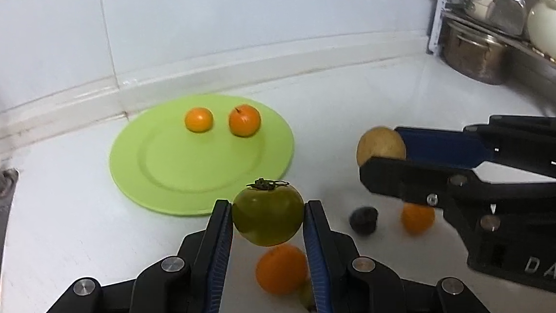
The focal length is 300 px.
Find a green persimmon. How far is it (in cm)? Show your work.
Position in the image: (268, 214)
Edges: (232, 212), (303, 212)
Size in pixels = 303 - 232 = 71 px
True size ~ 2.9 cm
Depth = focal length * true size / size in pixels = 300 * 2.9 / 71 = 12.3 cm
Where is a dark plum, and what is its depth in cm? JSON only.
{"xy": [363, 219], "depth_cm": 25.1}
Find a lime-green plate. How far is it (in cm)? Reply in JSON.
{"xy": [173, 171], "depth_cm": 32.3}
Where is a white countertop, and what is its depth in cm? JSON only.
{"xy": [75, 240], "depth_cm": 24.1}
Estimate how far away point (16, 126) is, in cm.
34.4
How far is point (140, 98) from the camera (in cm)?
43.0
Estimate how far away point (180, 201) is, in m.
0.275
